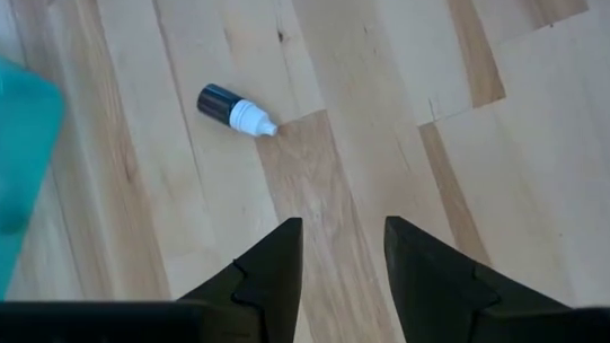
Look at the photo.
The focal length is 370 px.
Which is closer to where the photo was taken from, the spot at pixel column 591, row 304 or the spot at pixel column 148, row 151?
A: the spot at pixel column 148, row 151
B: the spot at pixel column 591, row 304

B: the spot at pixel column 591, row 304

depth check: the spot at pixel column 138, row 310 vs the spot at pixel column 227, row 141, which is farther
A: the spot at pixel column 227, row 141
B: the spot at pixel column 138, row 310

A: the spot at pixel column 227, row 141

Which lies at the greater depth: the spot at pixel column 427, row 98 or the spot at pixel column 244, row 244?
A: the spot at pixel column 244, row 244
B: the spot at pixel column 427, row 98

A: the spot at pixel column 244, row 244

distance camera the spot at pixel column 224, row 142
A: 22.4 centimeters
B: 9.0 centimeters
C: 14.2 centimeters
D: 5.7 centimeters

A: 22.4 centimeters

What's the straight distance from the spot at pixel column 427, row 98 over to the spot at pixel column 591, row 304?
A: 7.7 centimeters
B: 4.9 centimeters
C: 12.2 centimeters
D: 3.1 centimeters

C: 12.2 centimeters

The spot at pixel column 148, row 151 from the spot at pixel column 138, row 310, distance?
A: 40.8 centimeters
B: 22.7 centimeters
C: 73.6 centimeters
D: 132.5 centimeters

B: 22.7 centimeters

